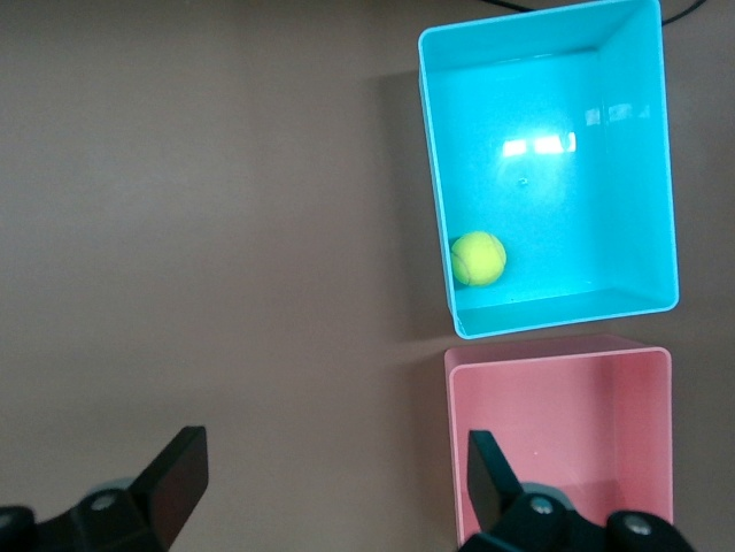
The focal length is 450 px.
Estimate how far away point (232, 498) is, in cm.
60.2
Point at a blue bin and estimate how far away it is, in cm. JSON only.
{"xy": [544, 102], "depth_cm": 54.2}
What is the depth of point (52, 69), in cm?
54.2
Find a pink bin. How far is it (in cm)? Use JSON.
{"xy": [575, 408], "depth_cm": 58.5}
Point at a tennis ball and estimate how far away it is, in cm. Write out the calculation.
Position in the image: (478, 252)
Edges: (478, 231), (478, 285)
Size in the image = 285 − 231 = 54 px
Actual size ≈ 6.4 cm
Distance = focal length × actual size / size in the image = 450 × 6.4 / 54 = 53.3 cm
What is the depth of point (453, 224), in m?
0.561
